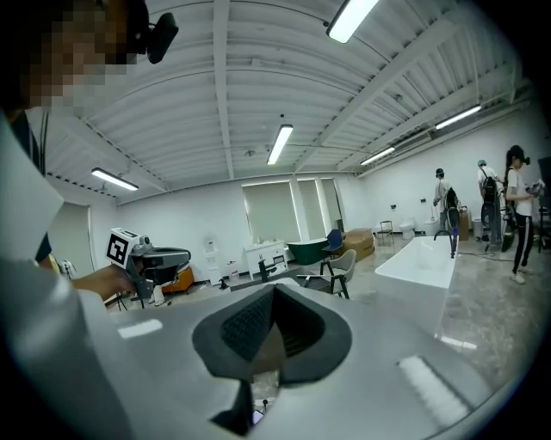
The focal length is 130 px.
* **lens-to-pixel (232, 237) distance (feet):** 12
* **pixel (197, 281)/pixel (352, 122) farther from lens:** pixel (197, 281)
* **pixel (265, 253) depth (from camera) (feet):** 11
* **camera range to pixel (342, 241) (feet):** 10
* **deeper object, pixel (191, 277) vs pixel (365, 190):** pixel (365, 190)
